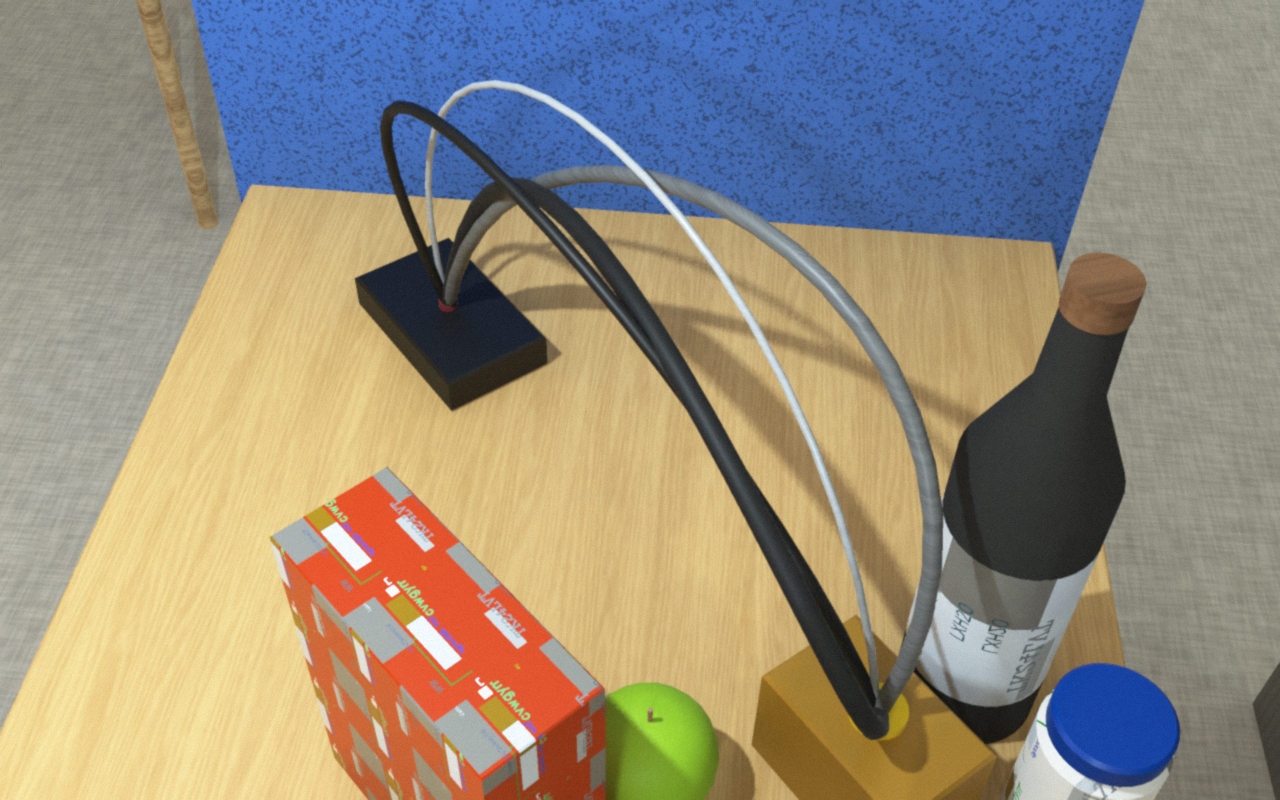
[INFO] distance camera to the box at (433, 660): 54.5 centimeters.
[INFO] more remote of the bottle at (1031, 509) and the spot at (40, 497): The spot at (40, 497).
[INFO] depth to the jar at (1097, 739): 61.3 centimeters.
